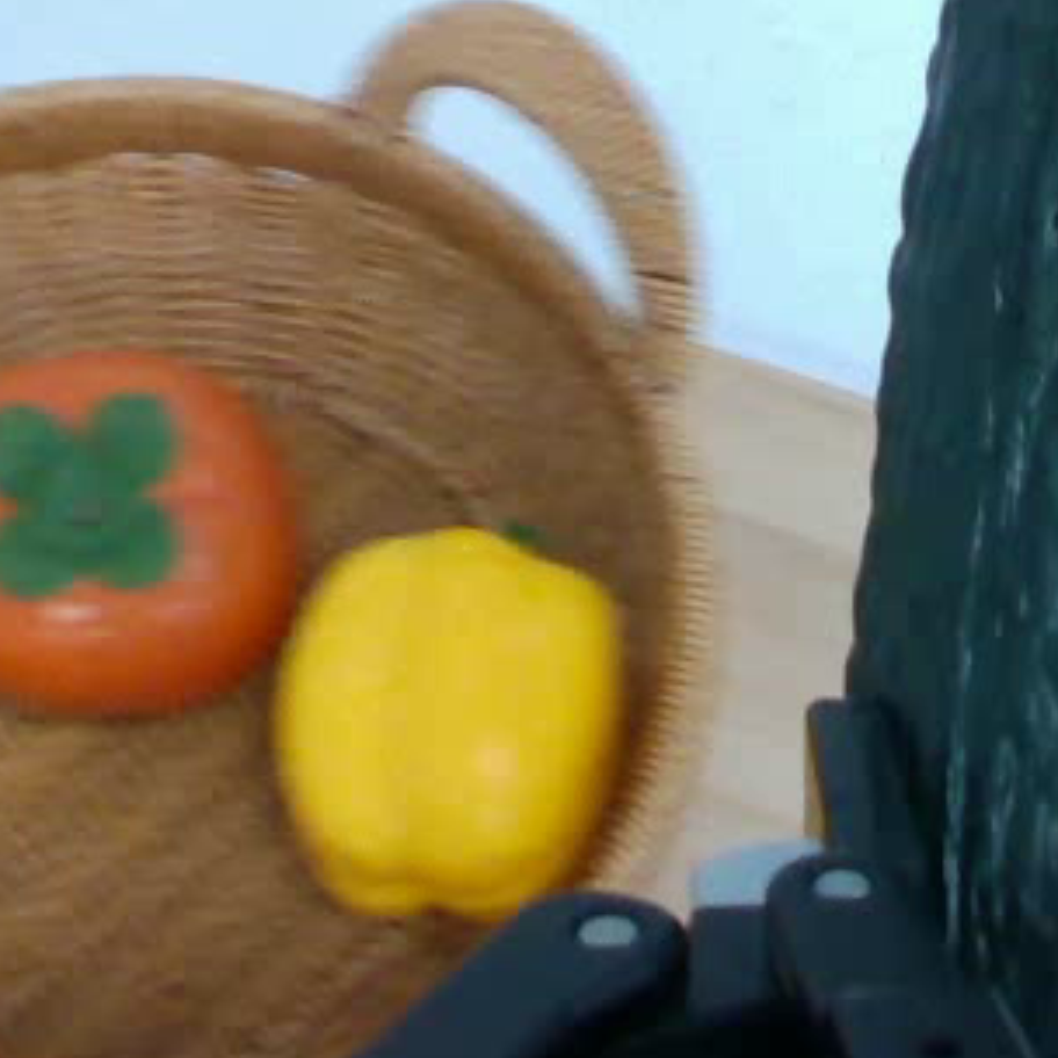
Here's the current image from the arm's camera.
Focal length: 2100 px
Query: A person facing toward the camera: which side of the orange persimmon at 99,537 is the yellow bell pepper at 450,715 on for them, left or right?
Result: Left
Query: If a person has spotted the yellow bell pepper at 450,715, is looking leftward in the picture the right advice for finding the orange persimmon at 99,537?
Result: Yes
